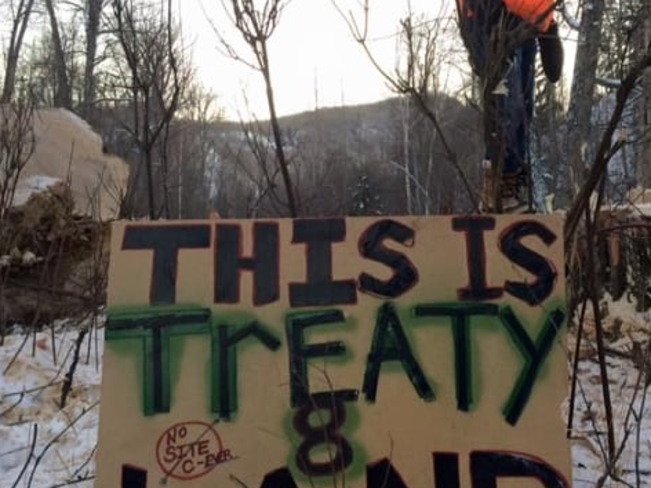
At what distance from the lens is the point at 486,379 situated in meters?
2.00

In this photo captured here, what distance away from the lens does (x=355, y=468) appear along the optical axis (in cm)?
197

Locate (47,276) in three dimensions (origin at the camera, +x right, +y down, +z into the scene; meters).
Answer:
(-1.65, 0.19, 4.70)

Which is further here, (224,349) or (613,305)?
(613,305)

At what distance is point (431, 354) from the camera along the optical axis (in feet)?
6.56

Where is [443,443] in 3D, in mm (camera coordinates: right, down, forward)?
(304, 510, 1979)

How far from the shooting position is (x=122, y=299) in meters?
2.06

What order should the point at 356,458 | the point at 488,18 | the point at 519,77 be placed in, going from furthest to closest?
the point at 519,77
the point at 488,18
the point at 356,458

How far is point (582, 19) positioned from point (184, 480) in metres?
6.27

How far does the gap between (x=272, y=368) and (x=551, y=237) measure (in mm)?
823

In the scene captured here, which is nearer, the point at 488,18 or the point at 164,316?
the point at 164,316

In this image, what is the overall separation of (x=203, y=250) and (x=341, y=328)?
1.41 feet

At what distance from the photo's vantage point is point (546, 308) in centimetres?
201

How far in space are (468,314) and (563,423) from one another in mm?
376

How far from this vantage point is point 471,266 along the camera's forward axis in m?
2.04

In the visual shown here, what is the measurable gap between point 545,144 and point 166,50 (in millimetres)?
5406

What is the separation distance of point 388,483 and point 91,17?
66.3 ft

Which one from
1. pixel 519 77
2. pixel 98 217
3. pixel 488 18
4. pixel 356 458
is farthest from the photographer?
pixel 98 217

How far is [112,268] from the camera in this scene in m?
2.06

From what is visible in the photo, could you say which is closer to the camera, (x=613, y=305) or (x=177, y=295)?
(x=177, y=295)

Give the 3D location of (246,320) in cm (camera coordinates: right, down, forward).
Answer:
(-21, 20, 204)

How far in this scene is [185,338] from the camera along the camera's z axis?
6.73 feet

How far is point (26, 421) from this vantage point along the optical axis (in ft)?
9.69
